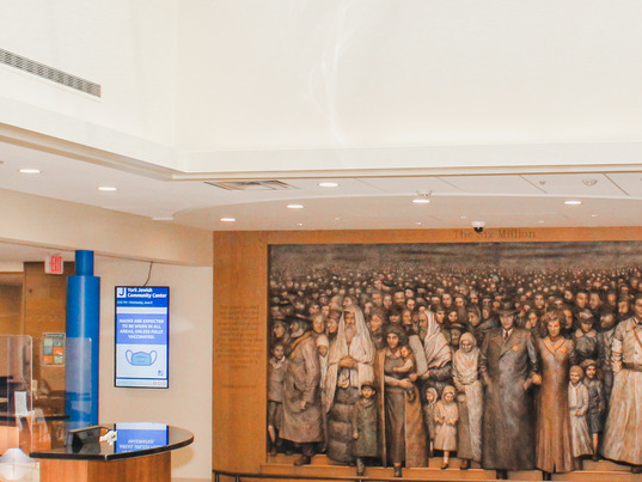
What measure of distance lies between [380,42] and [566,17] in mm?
1452

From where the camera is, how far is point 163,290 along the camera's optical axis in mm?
13964

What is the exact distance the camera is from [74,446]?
6.25 metres

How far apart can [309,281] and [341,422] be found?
1.64 meters

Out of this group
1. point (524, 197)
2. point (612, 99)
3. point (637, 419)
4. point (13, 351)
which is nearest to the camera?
point (13, 351)

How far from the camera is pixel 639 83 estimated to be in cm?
867

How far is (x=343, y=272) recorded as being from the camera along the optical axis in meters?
13.5

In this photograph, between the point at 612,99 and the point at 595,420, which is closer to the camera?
the point at 612,99

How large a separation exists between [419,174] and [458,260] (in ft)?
13.8

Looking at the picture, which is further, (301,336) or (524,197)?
(301,336)

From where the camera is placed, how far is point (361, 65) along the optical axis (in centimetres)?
933

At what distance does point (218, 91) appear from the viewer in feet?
31.7

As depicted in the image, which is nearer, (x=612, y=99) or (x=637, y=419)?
(x=612, y=99)

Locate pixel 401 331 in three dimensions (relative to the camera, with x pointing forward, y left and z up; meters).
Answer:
(13.25, -0.91, -1.02)

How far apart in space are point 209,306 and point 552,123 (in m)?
6.10

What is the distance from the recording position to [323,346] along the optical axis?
530 inches

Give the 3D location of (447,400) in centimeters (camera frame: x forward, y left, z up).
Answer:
(1301, -141, -176)

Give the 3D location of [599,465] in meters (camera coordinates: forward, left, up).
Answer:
(12.53, -3.01, -2.43)

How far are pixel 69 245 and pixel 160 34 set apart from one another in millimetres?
2531

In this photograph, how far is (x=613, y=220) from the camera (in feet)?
40.1

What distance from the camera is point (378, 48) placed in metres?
9.30

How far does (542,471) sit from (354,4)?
19.3 ft

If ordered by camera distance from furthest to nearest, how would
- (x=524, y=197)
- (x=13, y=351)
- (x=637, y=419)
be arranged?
(x=637, y=419) → (x=524, y=197) → (x=13, y=351)
